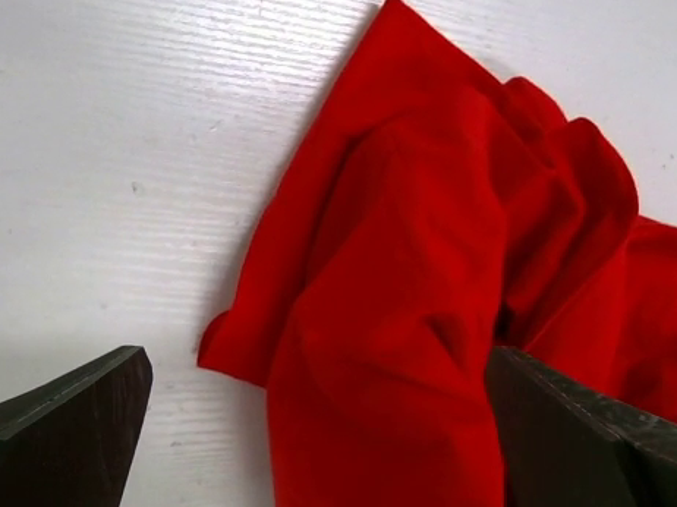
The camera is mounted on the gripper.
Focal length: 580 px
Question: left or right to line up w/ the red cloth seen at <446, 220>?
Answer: right

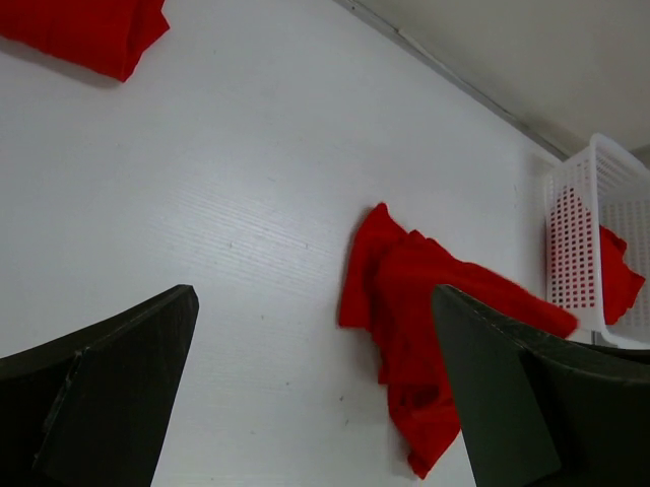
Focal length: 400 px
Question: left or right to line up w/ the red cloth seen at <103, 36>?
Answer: left

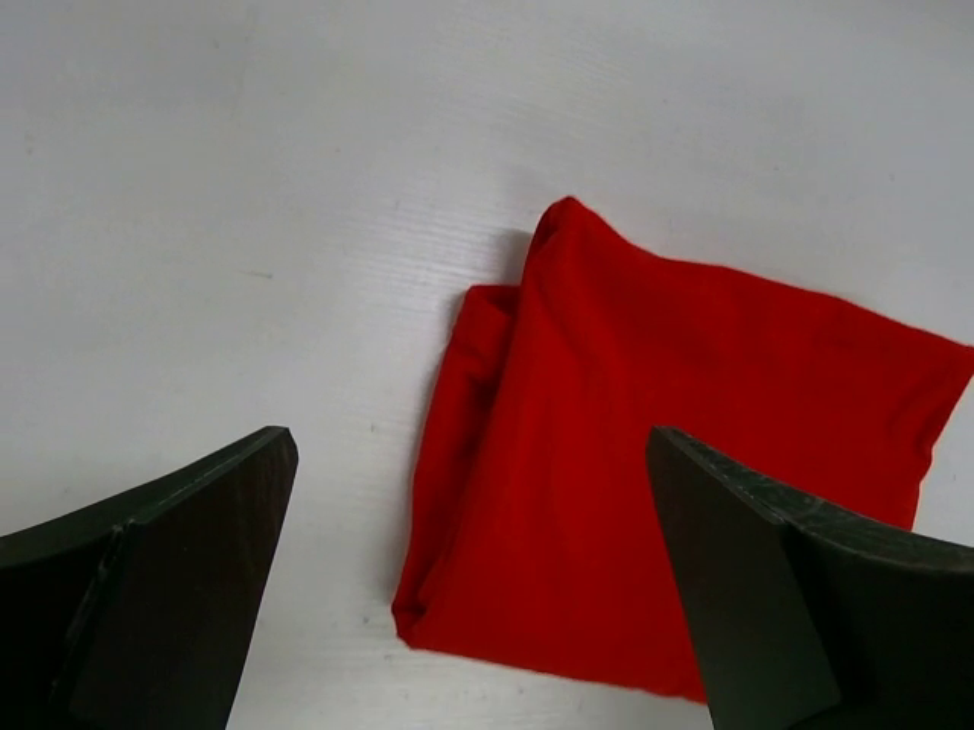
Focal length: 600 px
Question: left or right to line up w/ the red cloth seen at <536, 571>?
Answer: right

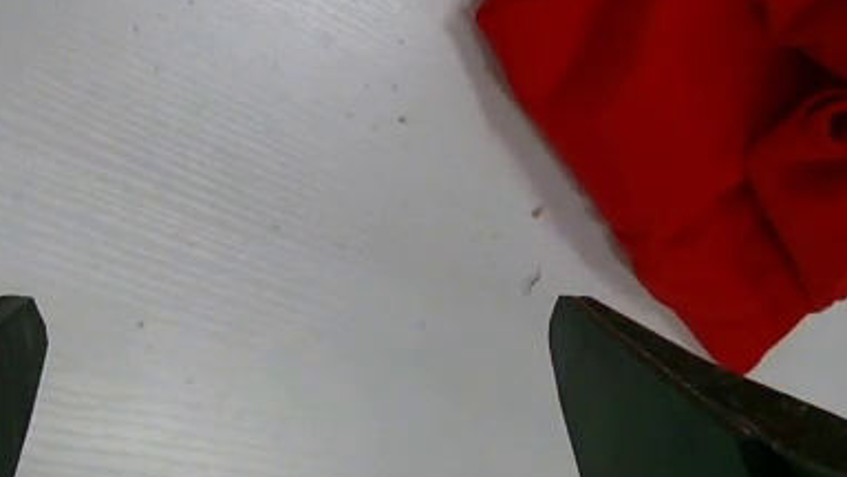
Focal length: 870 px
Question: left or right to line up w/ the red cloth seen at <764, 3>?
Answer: right

